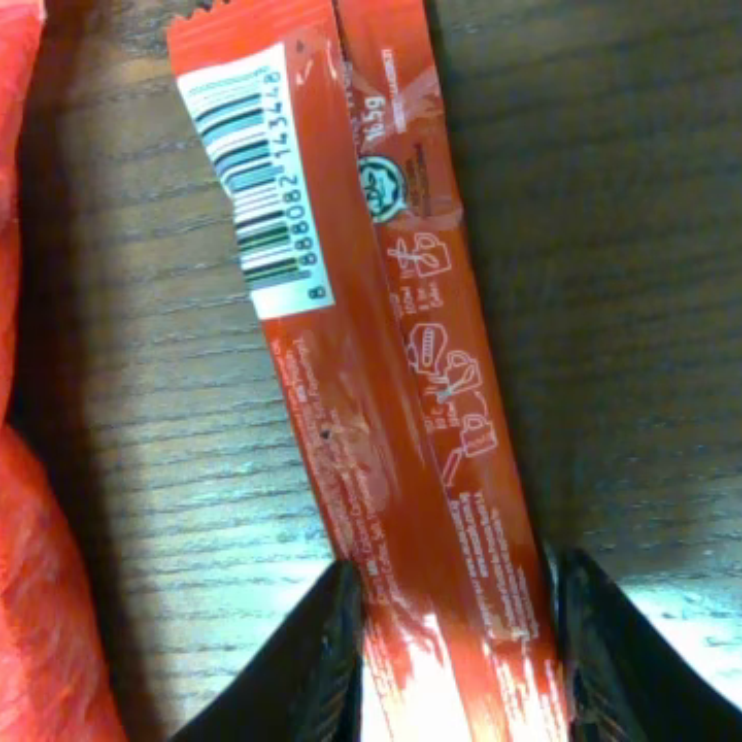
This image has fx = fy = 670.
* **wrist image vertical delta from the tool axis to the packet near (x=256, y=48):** Up: 7.3 cm
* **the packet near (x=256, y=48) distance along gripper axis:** 2.0 cm
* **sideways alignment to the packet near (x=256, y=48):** Left: 2.3 cm
